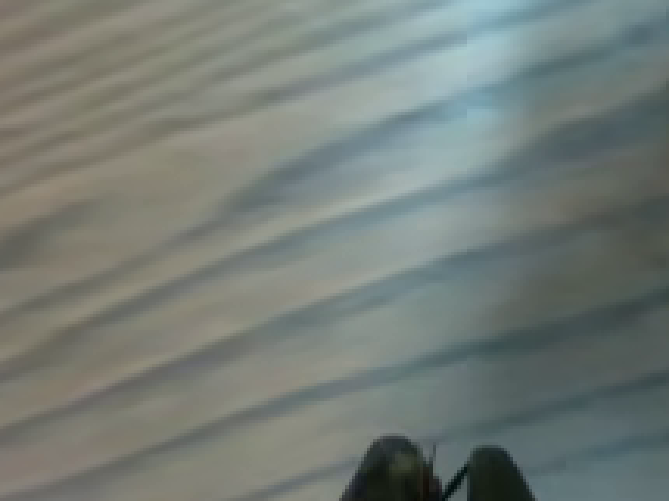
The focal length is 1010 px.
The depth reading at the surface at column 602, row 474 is 5 inches.
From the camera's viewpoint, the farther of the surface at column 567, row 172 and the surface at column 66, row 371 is the surface at column 66, row 371.
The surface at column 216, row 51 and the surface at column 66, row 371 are 2 inches apart.
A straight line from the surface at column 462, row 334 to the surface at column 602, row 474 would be 1 inch long.
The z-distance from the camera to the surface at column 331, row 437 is 6 inches.
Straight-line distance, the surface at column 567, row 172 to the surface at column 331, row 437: 2 inches.
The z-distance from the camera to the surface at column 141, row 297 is 6 inches.
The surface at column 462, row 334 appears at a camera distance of 5 inches.
